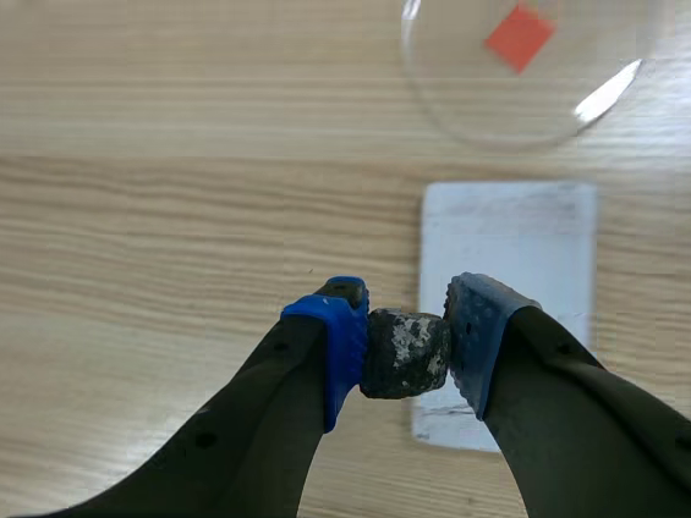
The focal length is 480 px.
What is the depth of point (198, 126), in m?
0.218
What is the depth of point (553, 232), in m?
0.168
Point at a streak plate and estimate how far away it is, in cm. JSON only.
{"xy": [508, 232], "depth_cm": 17.2}
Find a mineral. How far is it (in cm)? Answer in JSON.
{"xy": [402, 354], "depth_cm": 12.6}
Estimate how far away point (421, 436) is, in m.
0.180
